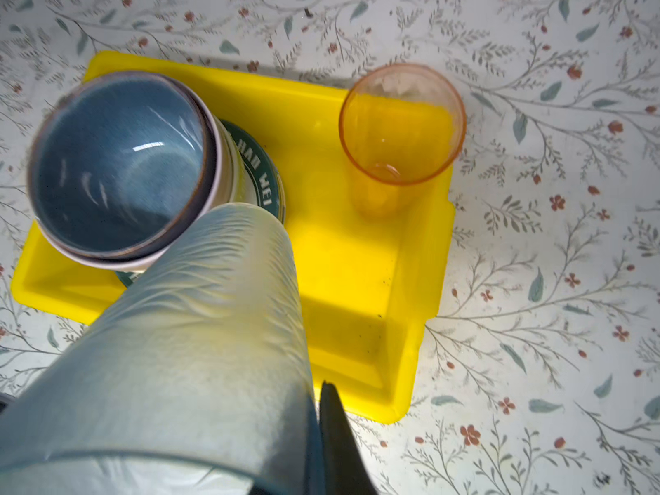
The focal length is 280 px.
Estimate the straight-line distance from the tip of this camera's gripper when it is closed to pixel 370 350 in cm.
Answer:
22.1

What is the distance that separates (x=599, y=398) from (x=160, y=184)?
470mm

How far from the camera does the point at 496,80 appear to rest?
0.341 meters

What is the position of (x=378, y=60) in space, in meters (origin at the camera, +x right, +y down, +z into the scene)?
(0.061, -0.224, 0.354)

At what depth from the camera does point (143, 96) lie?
224 millimetres

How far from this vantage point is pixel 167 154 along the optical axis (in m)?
0.259

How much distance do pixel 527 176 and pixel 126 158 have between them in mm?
424

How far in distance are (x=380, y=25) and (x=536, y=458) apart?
0.488m

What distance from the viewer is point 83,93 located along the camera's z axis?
20.9cm

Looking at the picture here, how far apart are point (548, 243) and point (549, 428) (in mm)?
174

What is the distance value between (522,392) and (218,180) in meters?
0.347

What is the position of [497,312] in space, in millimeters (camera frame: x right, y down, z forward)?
(177, 64, 308)

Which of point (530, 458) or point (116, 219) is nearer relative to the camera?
point (116, 219)

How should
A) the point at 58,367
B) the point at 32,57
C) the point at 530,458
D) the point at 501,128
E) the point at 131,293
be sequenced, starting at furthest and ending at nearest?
the point at 32,57 → the point at 501,128 → the point at 530,458 → the point at 131,293 → the point at 58,367

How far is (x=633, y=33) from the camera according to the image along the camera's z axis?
33.8cm

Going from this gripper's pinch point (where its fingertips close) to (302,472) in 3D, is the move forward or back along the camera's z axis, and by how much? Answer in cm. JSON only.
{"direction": "back", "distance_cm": 3.5}

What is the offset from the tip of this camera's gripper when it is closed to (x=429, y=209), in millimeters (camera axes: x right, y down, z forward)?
(86, -77, 133)

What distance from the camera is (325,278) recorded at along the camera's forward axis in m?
0.317

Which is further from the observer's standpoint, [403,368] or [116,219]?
[116,219]

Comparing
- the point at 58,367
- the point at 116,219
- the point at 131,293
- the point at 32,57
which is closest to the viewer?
the point at 58,367

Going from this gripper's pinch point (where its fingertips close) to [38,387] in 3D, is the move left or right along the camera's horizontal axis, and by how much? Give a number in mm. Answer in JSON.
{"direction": "left", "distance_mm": 57}

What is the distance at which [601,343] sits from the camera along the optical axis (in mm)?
299

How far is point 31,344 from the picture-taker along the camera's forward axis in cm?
33.0

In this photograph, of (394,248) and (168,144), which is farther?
(394,248)

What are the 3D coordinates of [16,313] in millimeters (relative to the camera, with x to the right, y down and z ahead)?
(-405, 80, 336)

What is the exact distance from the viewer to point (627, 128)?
1.067 ft

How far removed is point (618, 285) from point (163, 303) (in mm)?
412
